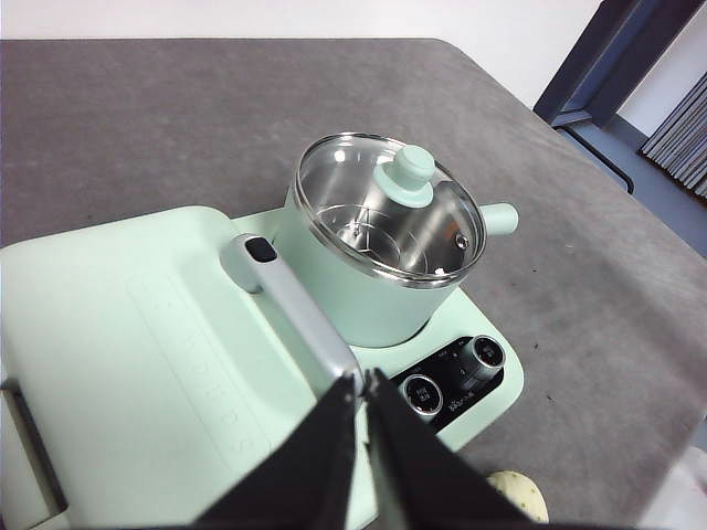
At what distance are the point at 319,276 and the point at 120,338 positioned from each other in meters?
0.132

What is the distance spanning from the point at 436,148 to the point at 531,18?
27.35 inches

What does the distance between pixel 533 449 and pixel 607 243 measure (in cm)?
41.6

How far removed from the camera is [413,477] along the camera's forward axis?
2.98 inches

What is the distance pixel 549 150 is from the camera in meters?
0.903

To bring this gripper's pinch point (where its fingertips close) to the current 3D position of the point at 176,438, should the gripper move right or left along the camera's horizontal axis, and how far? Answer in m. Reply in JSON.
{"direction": "left", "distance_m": 0.101}

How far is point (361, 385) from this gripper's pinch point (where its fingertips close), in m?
0.181

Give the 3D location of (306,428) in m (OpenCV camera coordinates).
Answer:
(-0.010, 0.030, 0.091)

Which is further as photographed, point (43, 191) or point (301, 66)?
point (301, 66)

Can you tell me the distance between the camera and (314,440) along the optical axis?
0.286 feet

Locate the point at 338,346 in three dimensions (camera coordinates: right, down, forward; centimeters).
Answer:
(-1.4, 4.9, 30.3)

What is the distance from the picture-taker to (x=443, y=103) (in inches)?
34.53

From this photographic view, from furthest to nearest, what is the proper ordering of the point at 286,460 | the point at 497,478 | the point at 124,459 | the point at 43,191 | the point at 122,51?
the point at 122,51, the point at 43,191, the point at 497,478, the point at 124,459, the point at 286,460

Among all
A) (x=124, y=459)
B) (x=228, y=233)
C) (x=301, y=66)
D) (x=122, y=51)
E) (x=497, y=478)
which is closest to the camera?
(x=124, y=459)

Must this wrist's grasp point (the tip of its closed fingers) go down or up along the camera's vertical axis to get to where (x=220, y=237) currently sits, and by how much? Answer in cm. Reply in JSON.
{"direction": "up", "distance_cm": 5.0}

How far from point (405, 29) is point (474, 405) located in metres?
0.834

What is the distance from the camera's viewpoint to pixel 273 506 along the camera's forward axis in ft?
0.230

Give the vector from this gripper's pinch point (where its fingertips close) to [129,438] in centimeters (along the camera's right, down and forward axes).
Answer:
(-12.3, 6.2, 14.2)

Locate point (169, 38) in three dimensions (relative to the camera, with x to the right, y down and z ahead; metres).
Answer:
(-0.264, -0.313, 0.694)

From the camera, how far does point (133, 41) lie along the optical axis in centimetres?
65.6

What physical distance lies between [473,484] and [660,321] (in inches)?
27.93

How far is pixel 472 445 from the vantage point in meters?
0.442

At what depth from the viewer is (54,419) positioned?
26.0 cm

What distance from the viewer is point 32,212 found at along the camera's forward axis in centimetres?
43.4

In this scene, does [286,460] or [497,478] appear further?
[497,478]

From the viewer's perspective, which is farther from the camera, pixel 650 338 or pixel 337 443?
pixel 650 338

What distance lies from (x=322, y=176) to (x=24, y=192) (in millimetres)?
267
